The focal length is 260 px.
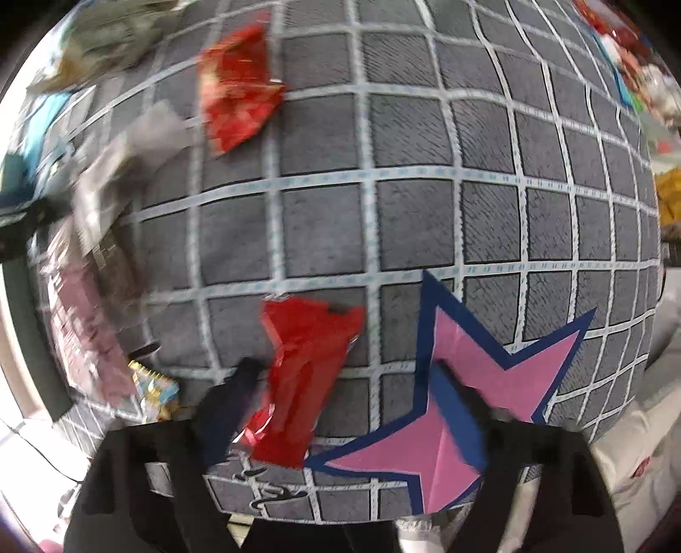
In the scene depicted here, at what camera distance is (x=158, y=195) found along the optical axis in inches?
4.09

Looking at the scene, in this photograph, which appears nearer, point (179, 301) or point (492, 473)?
point (492, 473)

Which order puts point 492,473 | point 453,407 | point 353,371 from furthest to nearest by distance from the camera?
point 353,371 → point 453,407 → point 492,473

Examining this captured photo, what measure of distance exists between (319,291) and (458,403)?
74mm

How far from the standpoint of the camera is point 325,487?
0.443 ft

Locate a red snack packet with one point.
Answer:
[302,374]

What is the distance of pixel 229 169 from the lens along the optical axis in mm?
102

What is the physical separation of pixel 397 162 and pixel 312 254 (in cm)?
5.4

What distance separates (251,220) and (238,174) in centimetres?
2.3

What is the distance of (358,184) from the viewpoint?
10.4cm

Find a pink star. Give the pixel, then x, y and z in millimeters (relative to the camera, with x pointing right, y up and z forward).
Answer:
(501, 386), at (90, -55, 120)

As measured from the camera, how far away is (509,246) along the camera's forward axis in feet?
0.351

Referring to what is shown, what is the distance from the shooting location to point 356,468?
0.131 meters

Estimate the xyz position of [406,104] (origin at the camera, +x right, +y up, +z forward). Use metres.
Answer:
(0.030, 0.085, 0.096)

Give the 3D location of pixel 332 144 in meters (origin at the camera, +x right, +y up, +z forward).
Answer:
(-0.004, 0.062, 0.101)

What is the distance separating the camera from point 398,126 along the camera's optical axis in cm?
9.8

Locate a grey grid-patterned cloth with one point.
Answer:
(417, 221)

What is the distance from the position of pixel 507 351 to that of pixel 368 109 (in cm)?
13.9

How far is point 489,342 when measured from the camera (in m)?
0.116
